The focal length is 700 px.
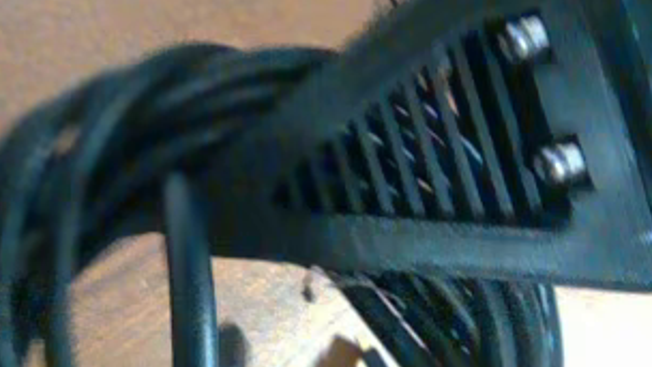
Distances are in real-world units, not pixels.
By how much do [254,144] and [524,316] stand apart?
60mm

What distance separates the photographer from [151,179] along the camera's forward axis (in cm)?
12.3

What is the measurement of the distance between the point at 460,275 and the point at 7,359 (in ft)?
0.26

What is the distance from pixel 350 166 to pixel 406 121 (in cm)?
1.2

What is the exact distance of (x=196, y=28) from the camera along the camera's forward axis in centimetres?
35.2

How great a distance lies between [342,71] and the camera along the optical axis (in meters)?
0.12

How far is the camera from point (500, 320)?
0.449ft

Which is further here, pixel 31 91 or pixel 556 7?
pixel 31 91

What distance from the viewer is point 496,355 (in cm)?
13.7

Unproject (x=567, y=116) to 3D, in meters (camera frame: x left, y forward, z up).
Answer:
(-0.037, 0.117, 0.011)

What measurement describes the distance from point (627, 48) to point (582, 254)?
33 millimetres

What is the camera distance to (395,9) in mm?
118

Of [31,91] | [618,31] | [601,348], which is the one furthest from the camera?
[601,348]

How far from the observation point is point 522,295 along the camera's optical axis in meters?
0.14

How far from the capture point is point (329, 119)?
0.398 feet

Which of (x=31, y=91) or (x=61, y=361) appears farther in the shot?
(x=31, y=91)

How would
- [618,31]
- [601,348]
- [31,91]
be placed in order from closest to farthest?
[618,31], [31,91], [601,348]

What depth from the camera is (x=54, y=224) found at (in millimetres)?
114

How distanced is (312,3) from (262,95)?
298 millimetres

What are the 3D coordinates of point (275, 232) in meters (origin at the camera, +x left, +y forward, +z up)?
(0.009, 0.125, -0.009)

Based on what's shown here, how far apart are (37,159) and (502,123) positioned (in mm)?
79

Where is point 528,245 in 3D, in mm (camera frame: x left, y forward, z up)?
(-32, 121, -10)
